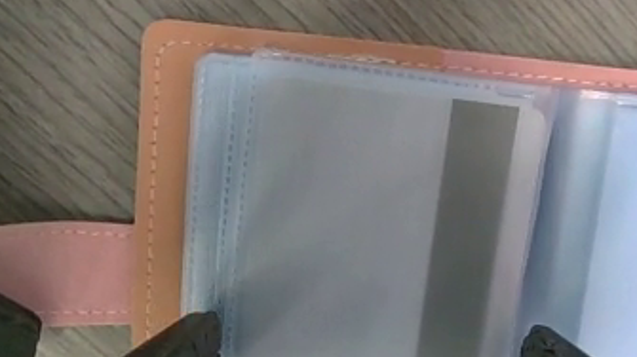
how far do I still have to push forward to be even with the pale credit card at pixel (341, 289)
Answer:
0.7 centimeters
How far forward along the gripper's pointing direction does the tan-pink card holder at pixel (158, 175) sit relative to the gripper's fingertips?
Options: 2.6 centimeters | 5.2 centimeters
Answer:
2.6 centimeters
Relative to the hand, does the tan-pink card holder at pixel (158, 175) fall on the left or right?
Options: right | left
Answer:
left
